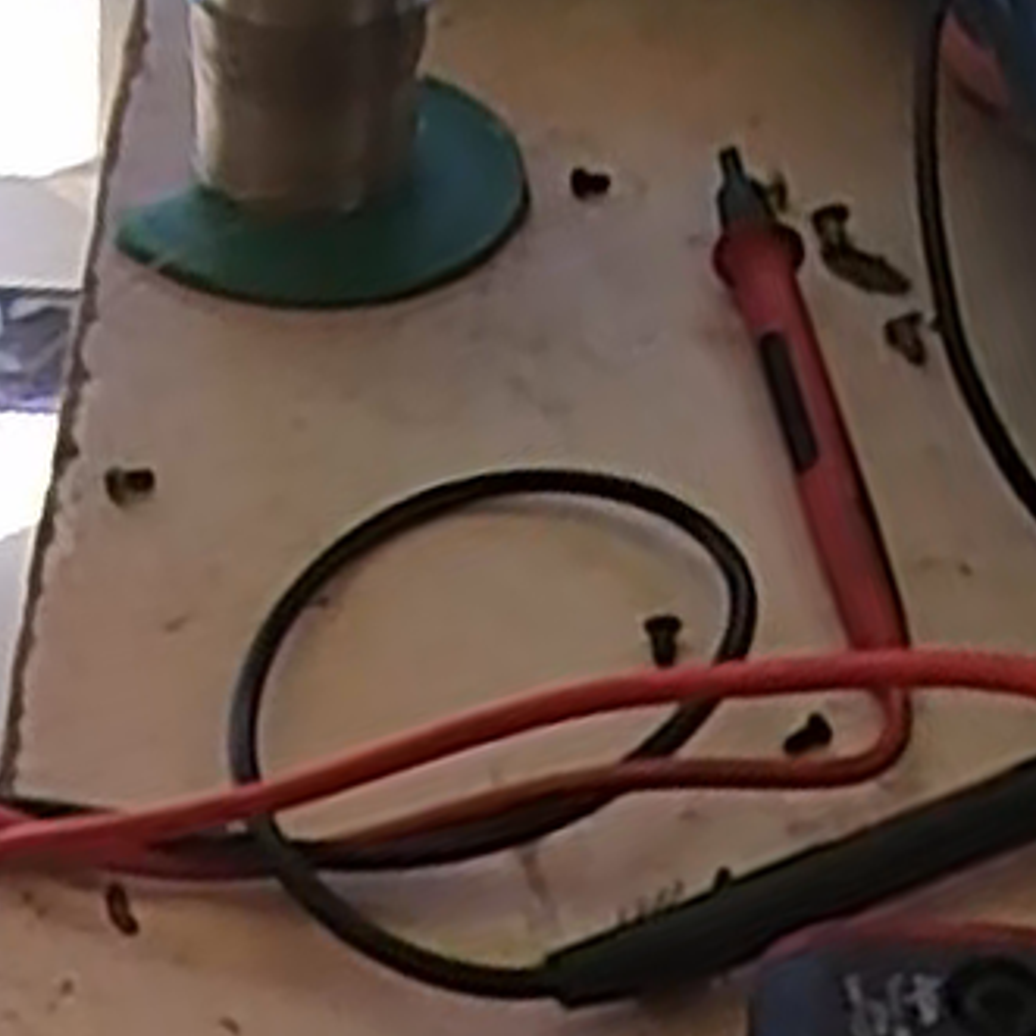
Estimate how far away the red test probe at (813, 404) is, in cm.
30.7
